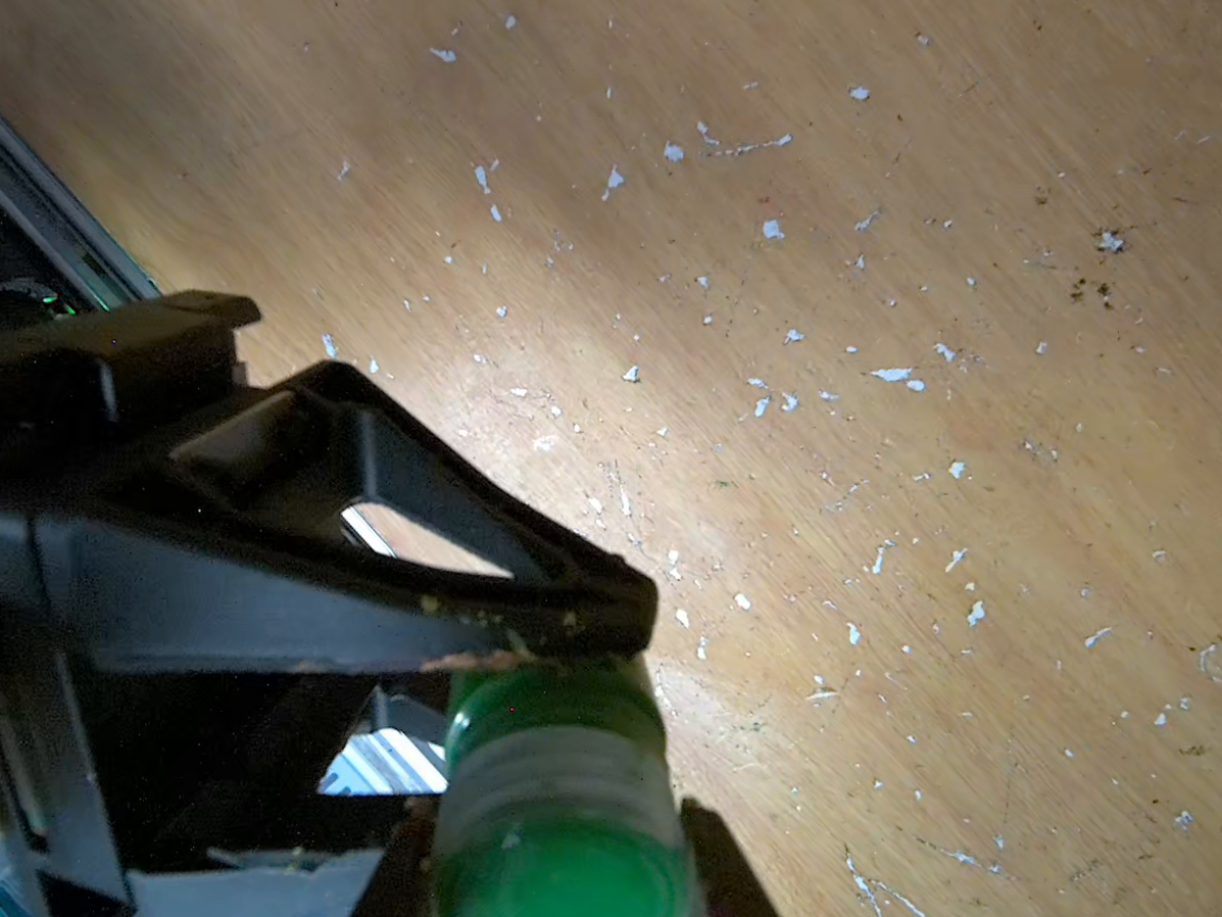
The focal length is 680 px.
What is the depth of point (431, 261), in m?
0.314
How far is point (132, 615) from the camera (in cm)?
9.1
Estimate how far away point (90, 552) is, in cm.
8.7
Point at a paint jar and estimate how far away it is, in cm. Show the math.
Pixel: (561, 855)
Edges: (436, 839), (676, 810)
Size in pixels = sqrt((676 - 436)^2 + (839 - 810)^2) = 242 px
Physical size ≈ 2.9 cm
Distance from the camera = focal length * physical size / size in pixels = 680 * 2.9 / 242 = 8.1 cm
